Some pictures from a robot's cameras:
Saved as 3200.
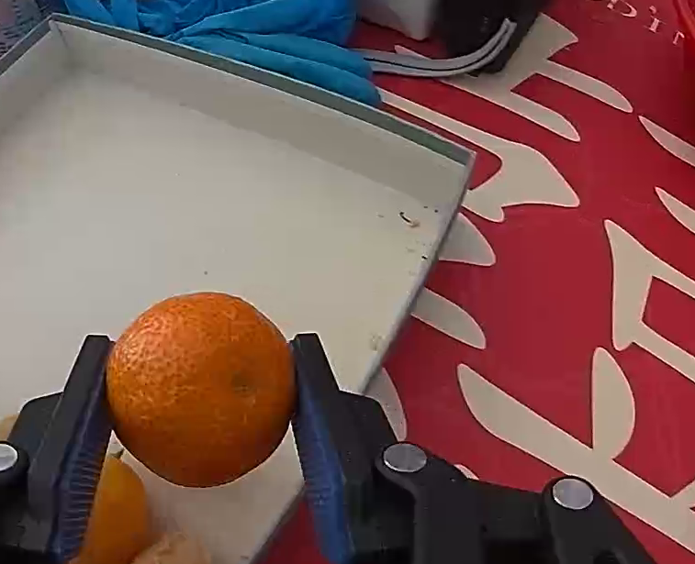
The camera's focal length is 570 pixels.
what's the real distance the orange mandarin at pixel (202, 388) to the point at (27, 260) 145mm
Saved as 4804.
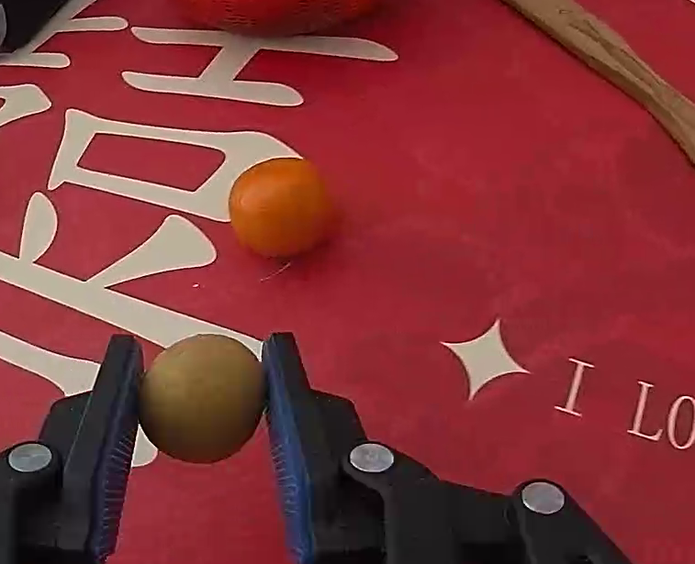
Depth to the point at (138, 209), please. 214mm
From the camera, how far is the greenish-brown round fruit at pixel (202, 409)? 103mm
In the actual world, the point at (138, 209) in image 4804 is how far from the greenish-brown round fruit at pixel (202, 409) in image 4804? 135mm
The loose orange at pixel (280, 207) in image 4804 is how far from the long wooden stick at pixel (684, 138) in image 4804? 176mm
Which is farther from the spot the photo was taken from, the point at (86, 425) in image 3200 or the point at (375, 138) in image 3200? the point at (375, 138) in image 3200
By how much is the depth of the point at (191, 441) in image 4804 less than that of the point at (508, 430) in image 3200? 70mm
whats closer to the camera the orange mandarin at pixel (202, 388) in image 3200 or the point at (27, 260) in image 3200 the orange mandarin at pixel (202, 388) in image 3200
